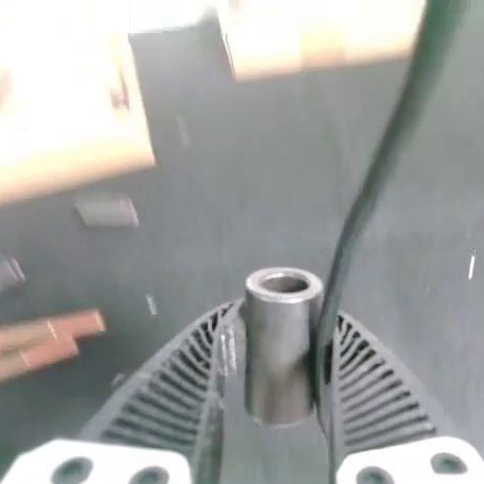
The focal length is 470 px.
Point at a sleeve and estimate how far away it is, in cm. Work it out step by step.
Pixel: (279, 353)
Edge pixels: (270, 424), (285, 267)
Apparent span = √((285 - 270)² + (424 - 267)²) = 158 px
Physical span ≈ 4.2 cm
Distance from the camera = focal length × physical span / apparent span = 470 × 4.2 / 158 = 12.5 cm
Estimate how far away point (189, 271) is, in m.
0.33
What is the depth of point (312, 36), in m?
0.40
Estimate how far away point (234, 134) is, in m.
0.38
